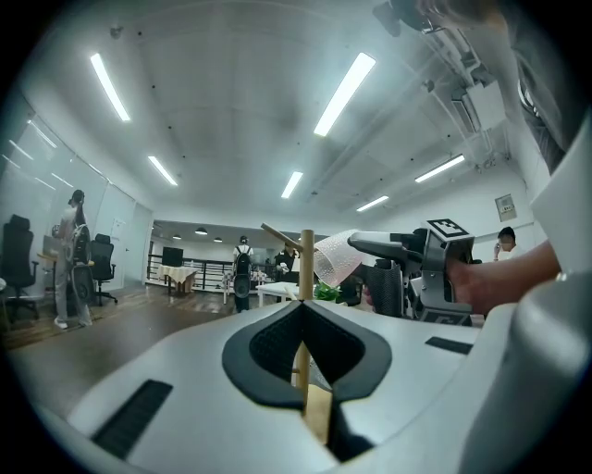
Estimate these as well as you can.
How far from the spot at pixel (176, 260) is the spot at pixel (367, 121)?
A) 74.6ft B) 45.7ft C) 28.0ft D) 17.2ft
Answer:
D) 17.2ft
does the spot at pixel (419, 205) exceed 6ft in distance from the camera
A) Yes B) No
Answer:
A) Yes
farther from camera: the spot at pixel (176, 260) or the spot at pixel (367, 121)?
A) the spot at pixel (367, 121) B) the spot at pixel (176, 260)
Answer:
B) the spot at pixel (176, 260)
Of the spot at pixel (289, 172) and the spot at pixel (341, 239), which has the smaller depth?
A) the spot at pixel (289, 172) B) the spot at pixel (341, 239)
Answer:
B) the spot at pixel (341, 239)
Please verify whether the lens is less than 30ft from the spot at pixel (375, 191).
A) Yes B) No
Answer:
A) Yes
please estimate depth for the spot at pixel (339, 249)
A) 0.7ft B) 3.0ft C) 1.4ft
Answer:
A) 0.7ft
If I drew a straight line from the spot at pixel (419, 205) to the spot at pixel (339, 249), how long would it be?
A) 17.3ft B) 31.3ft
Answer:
A) 17.3ft
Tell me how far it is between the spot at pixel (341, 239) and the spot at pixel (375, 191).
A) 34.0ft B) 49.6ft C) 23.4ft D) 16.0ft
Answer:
D) 16.0ft
